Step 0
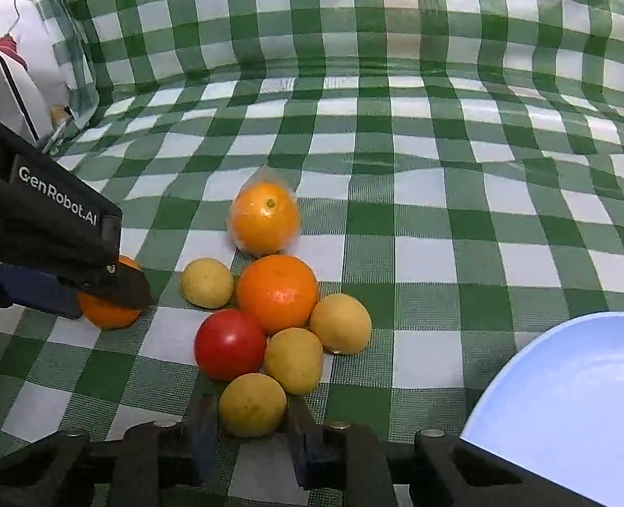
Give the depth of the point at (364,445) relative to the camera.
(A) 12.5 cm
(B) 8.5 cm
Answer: B
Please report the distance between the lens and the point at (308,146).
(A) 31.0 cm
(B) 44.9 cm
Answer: A
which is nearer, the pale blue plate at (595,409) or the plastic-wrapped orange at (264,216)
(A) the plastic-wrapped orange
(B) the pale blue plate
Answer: B
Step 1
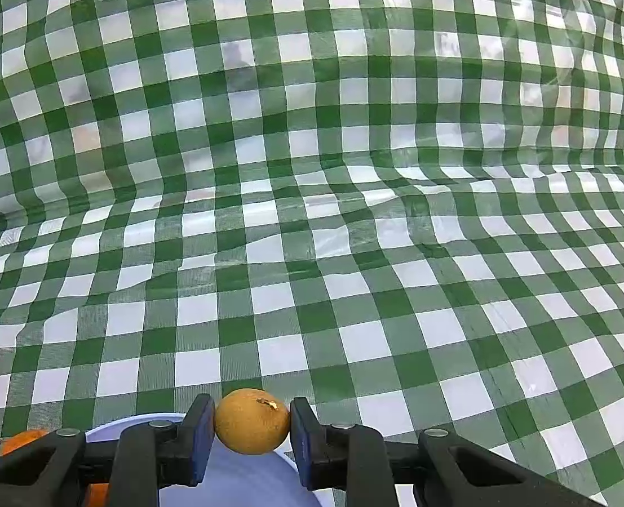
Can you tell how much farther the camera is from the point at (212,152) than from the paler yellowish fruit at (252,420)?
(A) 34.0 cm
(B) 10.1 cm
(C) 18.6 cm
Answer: A
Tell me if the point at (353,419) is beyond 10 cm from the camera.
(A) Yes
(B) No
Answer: A
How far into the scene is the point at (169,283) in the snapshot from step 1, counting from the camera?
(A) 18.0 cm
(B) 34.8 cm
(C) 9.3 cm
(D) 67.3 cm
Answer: B
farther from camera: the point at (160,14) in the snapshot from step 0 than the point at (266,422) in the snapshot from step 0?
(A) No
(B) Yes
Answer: B
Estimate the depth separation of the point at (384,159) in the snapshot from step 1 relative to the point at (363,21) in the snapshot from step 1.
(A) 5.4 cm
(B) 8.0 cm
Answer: B
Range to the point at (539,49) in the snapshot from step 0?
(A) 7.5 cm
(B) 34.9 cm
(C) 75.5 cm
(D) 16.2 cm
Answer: B
